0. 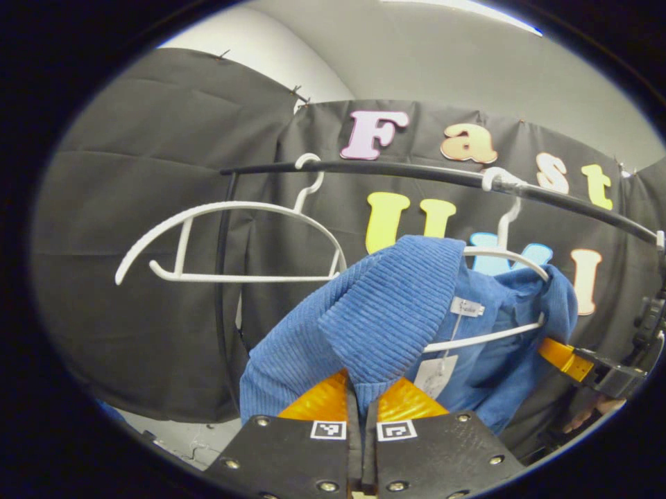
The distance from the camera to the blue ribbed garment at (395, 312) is 10.6 centimeters.
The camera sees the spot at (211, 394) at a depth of 74.4 centimeters.
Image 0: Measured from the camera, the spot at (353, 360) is 9.8 centimeters away.
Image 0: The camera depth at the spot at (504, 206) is 66.6 centimeters.
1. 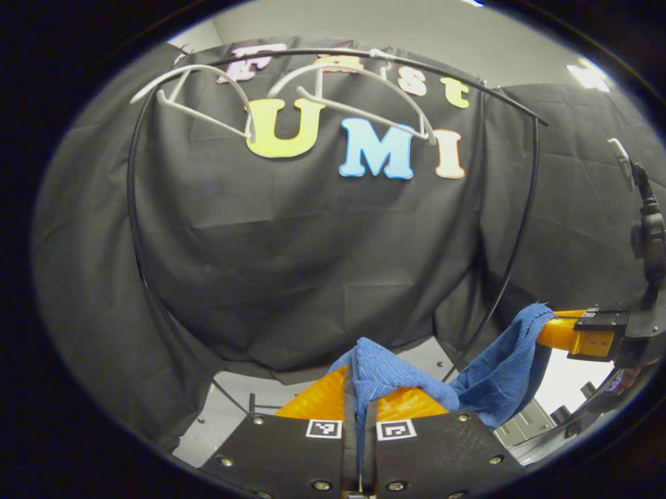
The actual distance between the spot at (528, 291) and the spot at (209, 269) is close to 142.9 centimeters.
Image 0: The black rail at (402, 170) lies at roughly 23.1 centimeters from the camera.
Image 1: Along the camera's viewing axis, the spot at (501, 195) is 89.2 centimeters out.
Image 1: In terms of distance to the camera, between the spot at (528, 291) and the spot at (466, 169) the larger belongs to the spot at (466, 169).
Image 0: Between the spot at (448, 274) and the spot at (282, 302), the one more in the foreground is the spot at (448, 274).
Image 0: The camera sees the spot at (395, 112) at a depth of 84.8 centimeters.
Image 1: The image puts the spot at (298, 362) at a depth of 101.5 centimeters.
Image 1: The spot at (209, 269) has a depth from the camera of 79.2 centimeters.
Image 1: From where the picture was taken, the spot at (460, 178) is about 96.1 centimeters away.
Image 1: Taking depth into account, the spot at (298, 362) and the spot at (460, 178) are 139.1 centimeters apart.
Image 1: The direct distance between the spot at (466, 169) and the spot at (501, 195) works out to 25.1 centimeters.
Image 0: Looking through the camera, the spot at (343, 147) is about 93.4 centimeters away.
